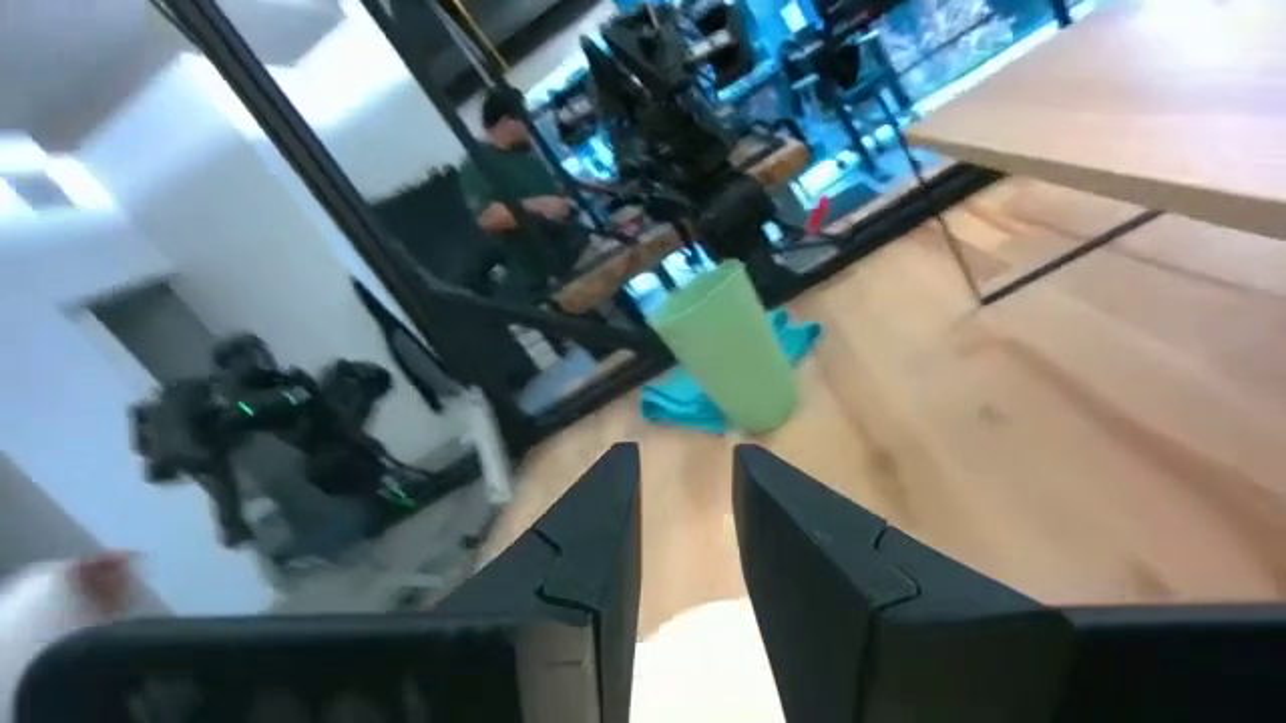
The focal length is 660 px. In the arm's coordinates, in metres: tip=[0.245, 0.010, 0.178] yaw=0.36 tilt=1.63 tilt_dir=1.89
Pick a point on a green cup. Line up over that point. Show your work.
Green cup: pixel (728, 352)
Going straight down, the gripper lands: below the image
Gap right in the image ≈ -0.001 m
Gap up in the image ≈ 0.374 m
Image right, in the arm's axes = (cos(yaw), sin(yaw)) = (cos(0.36), sin(0.36)) = (0.936, 0.352)
Image up, in the arm's axes = (-sin(yaw), cos(yaw)) = (-0.352, 0.936)
Move = gap right * image right + gap up * image up = -0.001 * (0.936, 0.352) + 0.374 * (-0.352, 0.936) = (-0.133, 0.350) m
Target = tip + move = (0.245, 0.010) + (-0.133, 0.350) = (0.112, 0.360) m
Length of the move = sqrt((-0.133)^2 + 0.350^2) = 0.374 m
Lined up already (within 0.02 m)? 0.374 >= 0.02, so no
